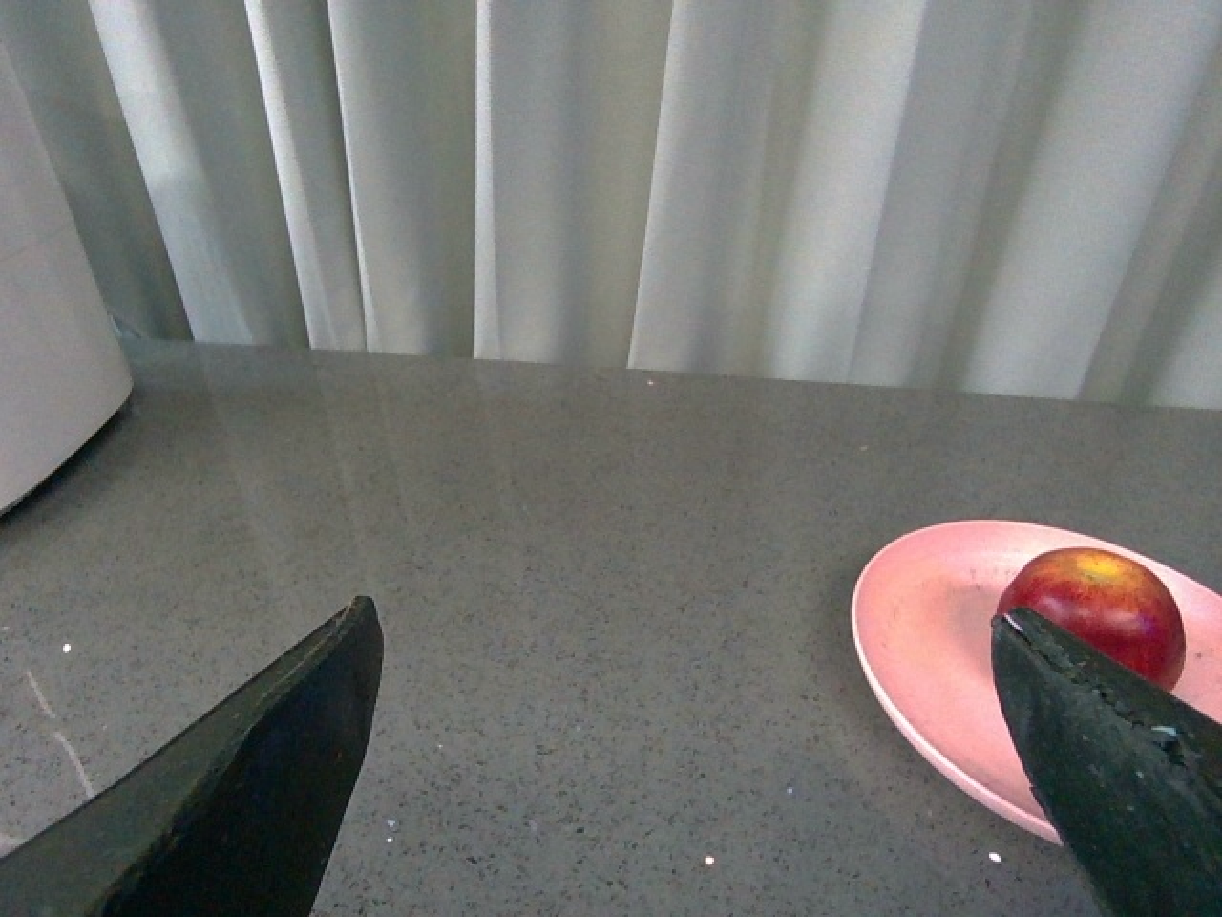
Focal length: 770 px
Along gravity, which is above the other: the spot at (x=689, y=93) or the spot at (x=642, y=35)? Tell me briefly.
It's the spot at (x=642, y=35).
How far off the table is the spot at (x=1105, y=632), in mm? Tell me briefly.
It's 58 mm up.
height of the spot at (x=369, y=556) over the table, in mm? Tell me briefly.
It's 0 mm up.
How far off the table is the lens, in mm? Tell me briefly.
It's 309 mm up.
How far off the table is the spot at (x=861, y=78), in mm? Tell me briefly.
Its height is 264 mm.
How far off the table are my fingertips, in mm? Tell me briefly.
The drop is 238 mm.
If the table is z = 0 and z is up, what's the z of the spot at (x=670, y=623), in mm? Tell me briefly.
It's 0 mm up.
